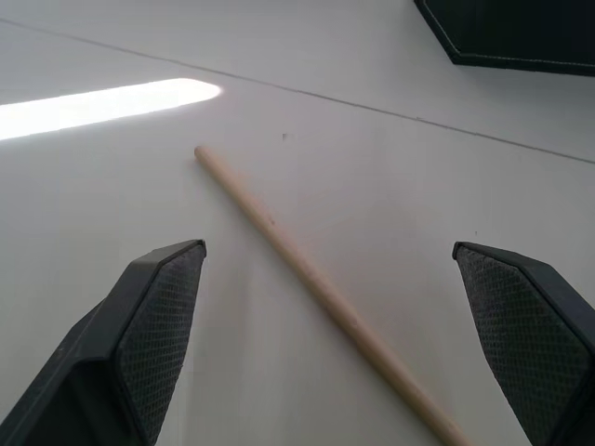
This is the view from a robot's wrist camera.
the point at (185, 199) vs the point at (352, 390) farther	point at (185, 199)
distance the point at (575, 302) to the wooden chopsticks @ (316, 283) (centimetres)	9.1
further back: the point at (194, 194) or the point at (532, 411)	point at (194, 194)
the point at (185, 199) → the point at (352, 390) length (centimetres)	10.4
